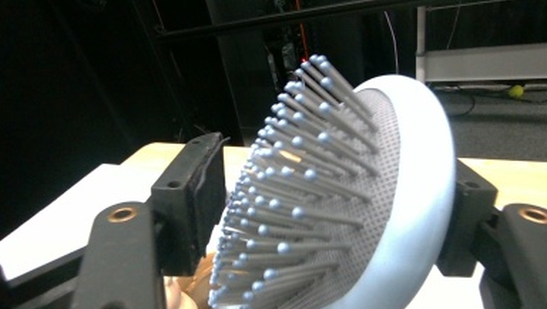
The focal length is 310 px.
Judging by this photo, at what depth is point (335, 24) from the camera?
156.4 centimetres

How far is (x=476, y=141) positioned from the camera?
1412 millimetres

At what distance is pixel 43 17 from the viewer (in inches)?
41.65

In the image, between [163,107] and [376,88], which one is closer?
[376,88]

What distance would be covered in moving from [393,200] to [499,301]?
30 mm

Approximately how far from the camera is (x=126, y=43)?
1.321 metres

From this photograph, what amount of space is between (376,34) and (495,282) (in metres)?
1.571

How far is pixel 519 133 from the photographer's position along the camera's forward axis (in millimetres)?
1387

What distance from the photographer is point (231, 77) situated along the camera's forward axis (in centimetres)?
140.1

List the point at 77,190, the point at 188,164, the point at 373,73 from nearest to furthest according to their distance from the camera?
1. the point at 188,164
2. the point at 77,190
3. the point at 373,73

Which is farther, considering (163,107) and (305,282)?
(163,107)

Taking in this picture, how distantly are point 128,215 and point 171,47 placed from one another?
145.6 cm

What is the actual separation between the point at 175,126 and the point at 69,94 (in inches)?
19.73

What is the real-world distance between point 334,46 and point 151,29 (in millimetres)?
909

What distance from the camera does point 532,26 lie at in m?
1.238

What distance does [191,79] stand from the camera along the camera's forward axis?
4.766 ft

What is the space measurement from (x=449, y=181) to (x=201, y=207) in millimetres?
62

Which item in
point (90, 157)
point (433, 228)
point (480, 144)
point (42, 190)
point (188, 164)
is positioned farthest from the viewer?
point (480, 144)

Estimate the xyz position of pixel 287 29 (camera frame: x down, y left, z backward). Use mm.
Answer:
(-769, -84, -1879)

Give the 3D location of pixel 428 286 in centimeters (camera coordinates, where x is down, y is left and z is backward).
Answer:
(10.1, -11.7, -23.2)

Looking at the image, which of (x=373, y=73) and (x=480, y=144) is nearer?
(x=480, y=144)

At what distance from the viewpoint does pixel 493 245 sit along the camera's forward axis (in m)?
0.069

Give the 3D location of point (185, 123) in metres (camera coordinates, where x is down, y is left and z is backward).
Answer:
(-0.155, 0.429, -1.535)
